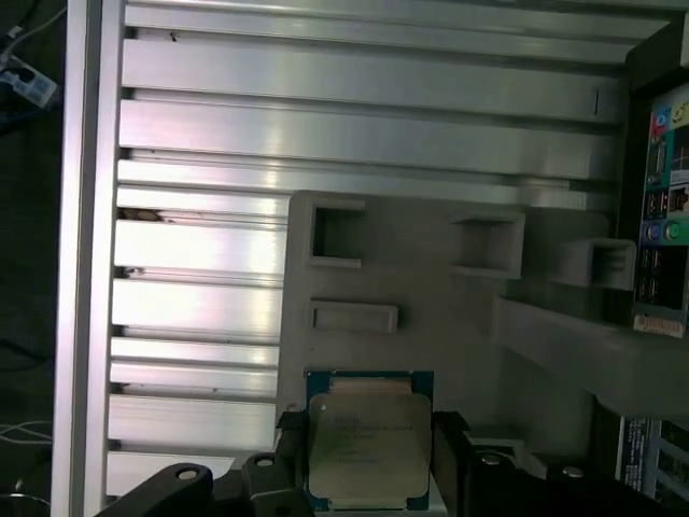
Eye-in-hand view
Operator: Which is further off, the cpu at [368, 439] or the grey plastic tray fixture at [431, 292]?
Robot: grey plastic tray fixture
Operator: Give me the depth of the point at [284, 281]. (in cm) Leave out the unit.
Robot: 28.1
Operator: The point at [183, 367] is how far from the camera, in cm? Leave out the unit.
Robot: 29.0
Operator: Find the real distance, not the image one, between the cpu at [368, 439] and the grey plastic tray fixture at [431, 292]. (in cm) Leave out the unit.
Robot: 15.6
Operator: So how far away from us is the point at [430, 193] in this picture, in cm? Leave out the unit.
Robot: 28.8
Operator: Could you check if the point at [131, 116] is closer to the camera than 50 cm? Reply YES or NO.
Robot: YES
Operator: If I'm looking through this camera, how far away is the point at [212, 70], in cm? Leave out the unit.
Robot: 28.0
